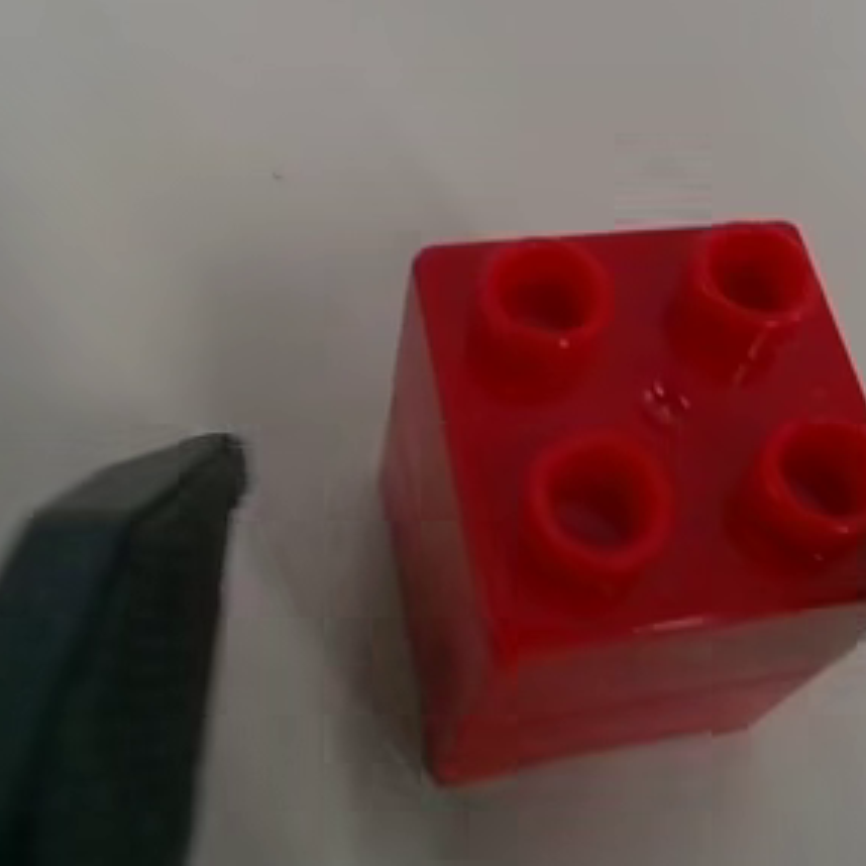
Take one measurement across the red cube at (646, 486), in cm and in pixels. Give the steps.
True size ≈ 4.1 cm
Opposite edges: (605, 234), (686, 729)
Size in pixels = sqrt((686 - 605)^2 + (729 - 234)^2) = 502 px
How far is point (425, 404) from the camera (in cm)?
9.1
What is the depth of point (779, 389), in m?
0.088
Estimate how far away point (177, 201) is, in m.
0.130
